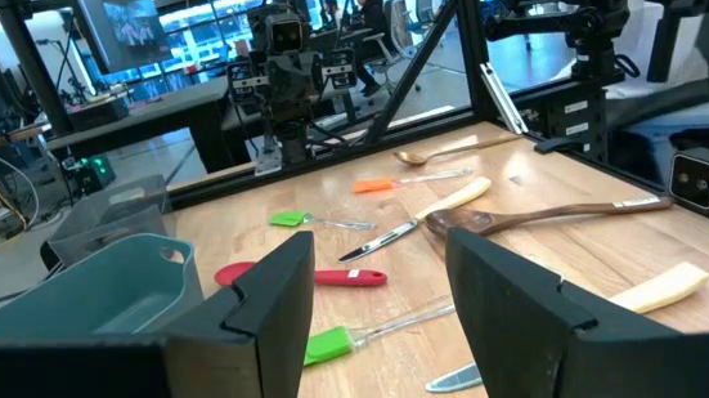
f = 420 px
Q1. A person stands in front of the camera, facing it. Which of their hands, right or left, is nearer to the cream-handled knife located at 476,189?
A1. Left.

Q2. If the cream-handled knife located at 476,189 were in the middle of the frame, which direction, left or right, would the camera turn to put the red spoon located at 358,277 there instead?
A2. Left.

